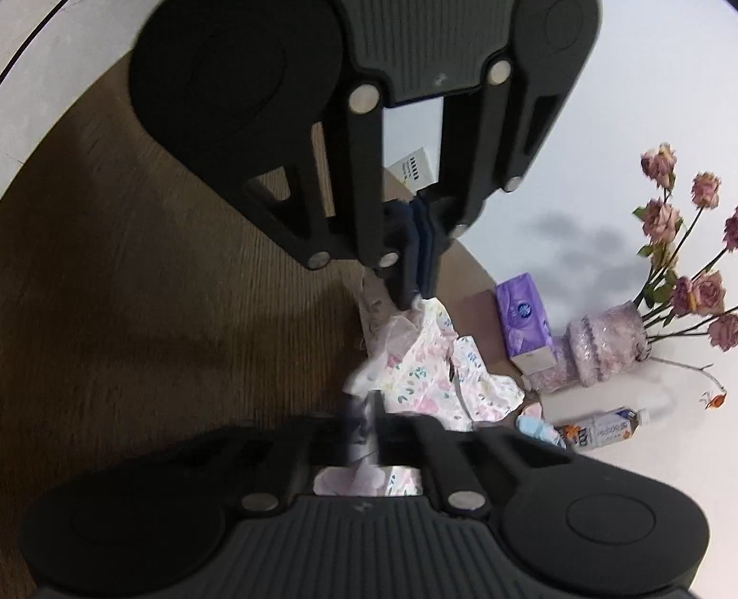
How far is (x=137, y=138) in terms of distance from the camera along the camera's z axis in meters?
0.139

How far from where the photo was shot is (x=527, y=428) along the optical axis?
0.432 m

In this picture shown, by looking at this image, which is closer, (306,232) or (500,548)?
(500,548)

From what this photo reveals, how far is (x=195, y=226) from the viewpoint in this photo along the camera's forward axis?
0.510ft

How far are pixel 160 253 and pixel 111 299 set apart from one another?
3.3 cm

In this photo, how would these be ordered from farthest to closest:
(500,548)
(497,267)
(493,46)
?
(497,267), (493,46), (500,548)

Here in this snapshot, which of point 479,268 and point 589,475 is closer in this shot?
point 589,475

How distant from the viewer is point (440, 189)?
118 millimetres

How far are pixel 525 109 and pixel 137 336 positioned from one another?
0.154 metres

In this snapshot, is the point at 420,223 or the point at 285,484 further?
the point at 420,223

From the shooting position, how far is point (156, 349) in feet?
0.392

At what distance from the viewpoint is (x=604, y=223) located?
70.9 cm

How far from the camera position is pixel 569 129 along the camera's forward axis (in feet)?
2.787

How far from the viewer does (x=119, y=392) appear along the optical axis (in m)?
0.101

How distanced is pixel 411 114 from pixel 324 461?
155.8 cm

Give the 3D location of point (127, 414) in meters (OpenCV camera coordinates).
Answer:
(-0.086, 0.040, 0.100)

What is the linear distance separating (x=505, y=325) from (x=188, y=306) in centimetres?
48.8

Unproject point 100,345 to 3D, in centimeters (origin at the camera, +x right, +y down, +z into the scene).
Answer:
(-9.7, 1.6, 10.0)

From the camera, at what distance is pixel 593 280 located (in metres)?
0.687

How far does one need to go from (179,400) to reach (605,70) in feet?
4.609

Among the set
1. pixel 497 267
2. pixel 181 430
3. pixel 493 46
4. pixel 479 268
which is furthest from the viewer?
pixel 497 267

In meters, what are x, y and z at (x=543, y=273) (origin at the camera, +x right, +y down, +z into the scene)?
(0.417, -0.064, 0.773)

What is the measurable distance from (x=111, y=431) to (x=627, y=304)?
71.4 centimetres
